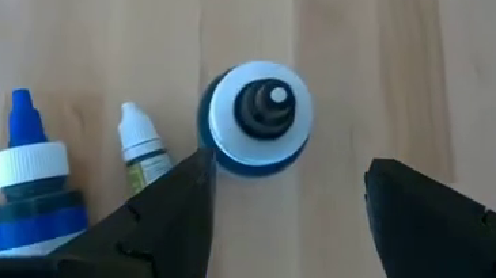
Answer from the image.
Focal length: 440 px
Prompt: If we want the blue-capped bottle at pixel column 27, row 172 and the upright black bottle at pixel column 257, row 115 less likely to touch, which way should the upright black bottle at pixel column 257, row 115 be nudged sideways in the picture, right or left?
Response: Right

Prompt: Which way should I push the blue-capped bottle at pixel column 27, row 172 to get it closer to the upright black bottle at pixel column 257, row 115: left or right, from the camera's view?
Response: Right

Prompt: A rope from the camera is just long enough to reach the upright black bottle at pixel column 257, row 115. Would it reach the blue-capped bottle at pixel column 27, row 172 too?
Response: No

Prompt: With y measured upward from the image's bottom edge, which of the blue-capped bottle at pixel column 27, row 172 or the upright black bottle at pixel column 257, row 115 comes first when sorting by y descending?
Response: The upright black bottle

